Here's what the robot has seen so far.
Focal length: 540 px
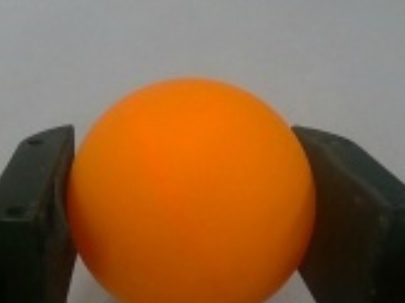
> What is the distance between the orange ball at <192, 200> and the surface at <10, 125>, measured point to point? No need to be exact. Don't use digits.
eighty-four millimetres
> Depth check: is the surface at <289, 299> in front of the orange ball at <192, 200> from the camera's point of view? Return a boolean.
false
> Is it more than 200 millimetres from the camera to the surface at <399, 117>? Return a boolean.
false
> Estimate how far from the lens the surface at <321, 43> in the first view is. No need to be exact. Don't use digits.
one hundred seventy-eight millimetres
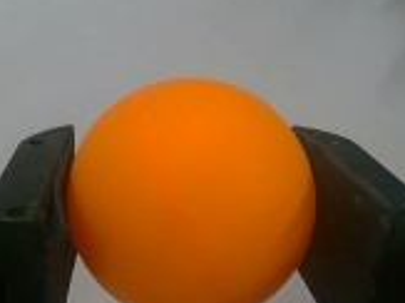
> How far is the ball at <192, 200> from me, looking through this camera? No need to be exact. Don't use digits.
eighty-two millimetres
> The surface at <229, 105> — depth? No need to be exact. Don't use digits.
ninety-one millimetres
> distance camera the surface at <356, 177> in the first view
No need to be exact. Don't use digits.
eighty-six millimetres
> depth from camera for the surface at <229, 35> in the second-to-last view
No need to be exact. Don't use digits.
one hundred seventy-four millimetres
